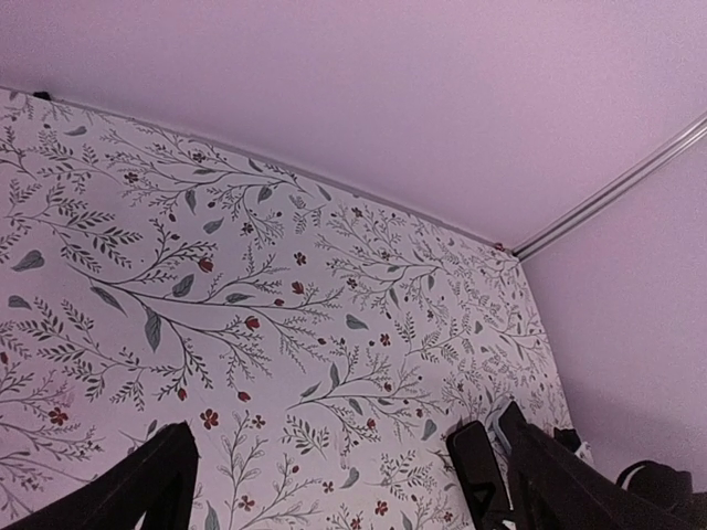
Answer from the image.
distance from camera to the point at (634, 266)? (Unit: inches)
25.4

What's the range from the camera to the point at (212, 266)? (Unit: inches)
14.2

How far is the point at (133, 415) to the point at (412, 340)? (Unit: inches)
13.6

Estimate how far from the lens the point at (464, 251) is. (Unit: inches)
27.1

